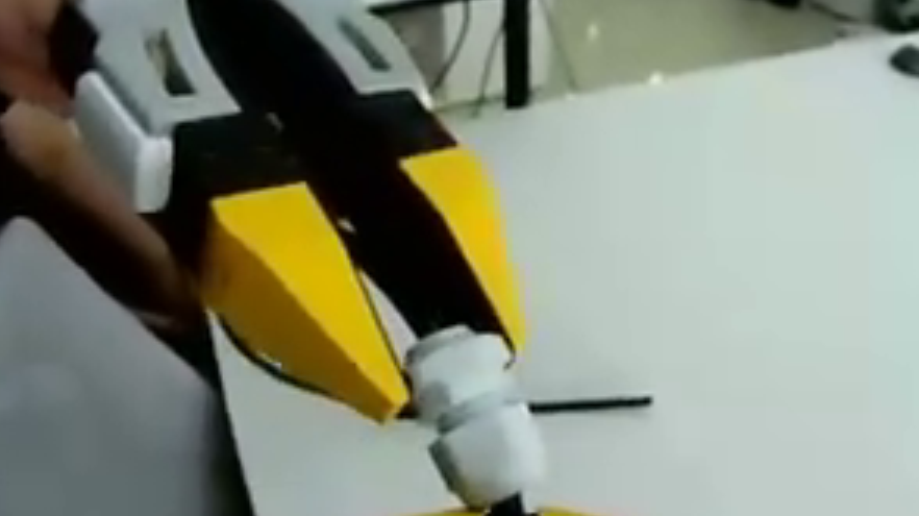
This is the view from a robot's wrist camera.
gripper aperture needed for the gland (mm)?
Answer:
It measures about 17 mm.
